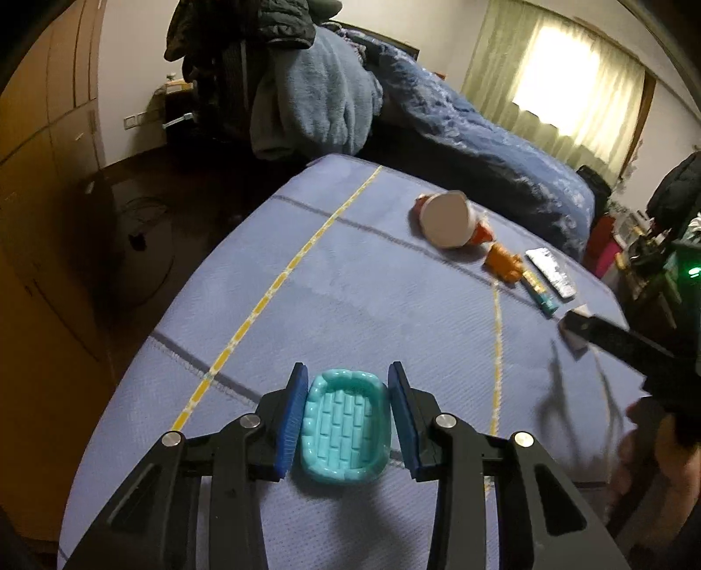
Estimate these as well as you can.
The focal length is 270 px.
Work out how far the teal tray at (x=344, y=432) is from the camera's viewpoint. [mm] Return JSON.
Answer:
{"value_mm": 99}
What's the straight distance from the blue desk at (x=351, y=285) over to the teal tray at (x=344, y=432)? [mm] Return JSON.
Answer:
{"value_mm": 103}
What is the depth separation between pixel (x=136, y=417) and pixel (x=526, y=112), the farther of the two? [mm] Return JSON.
Answer:
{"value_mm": 1813}
how much further is pixel (x=156, y=136) than pixel (x=571, y=336) from the cam
[mm] Return JSON.
Answer:
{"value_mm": 1016}
Would you say the blue desk at (x=351, y=285) lies more than 96 mm from where the camera is? Return JSON.
Answer:
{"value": true}
Pixel (x=498, y=120) and pixel (x=387, y=105): which one is nearer to the camera? Return JSON.
Answer:
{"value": "pixel (x=387, y=105)"}
Depth of pixel (x=435, y=340) from the viewer? [mm] Return JSON.
Answer:
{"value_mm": 165}
